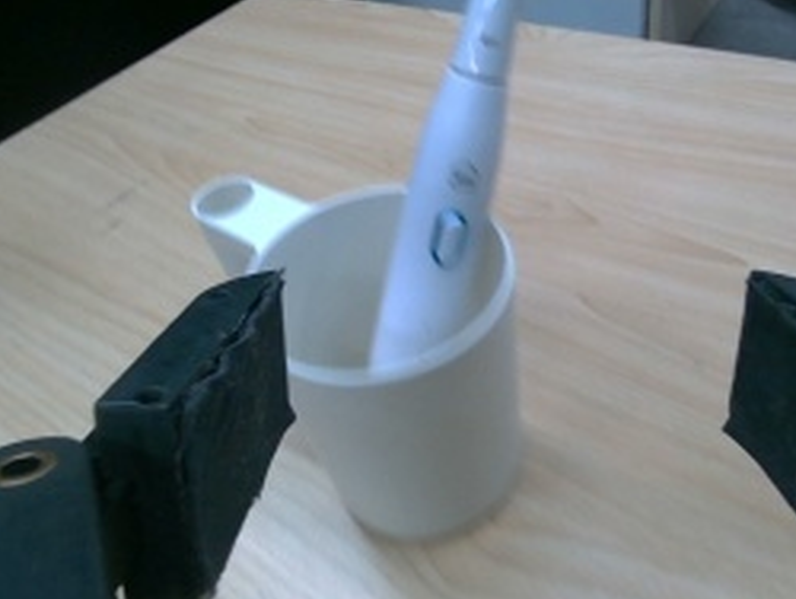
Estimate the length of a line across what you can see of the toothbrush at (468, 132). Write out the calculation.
Actual size ≈ 1.9 cm
Endpoints: (428, 123), (502, 140)
Apparent size = √((502 - 428)² + (140 - 123)²) = 76 px
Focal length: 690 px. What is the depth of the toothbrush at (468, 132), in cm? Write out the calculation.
Depth = focal length × actual size / apparent size = 690 × 1.9 / 76 = 17.2 cm
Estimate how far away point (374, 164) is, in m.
0.404
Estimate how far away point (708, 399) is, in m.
0.260
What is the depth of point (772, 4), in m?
1.763
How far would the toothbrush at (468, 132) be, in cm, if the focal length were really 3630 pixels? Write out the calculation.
Depth = focal length × actual size / apparent size = 3630 × 1.9 / 76 = 90.8 cm
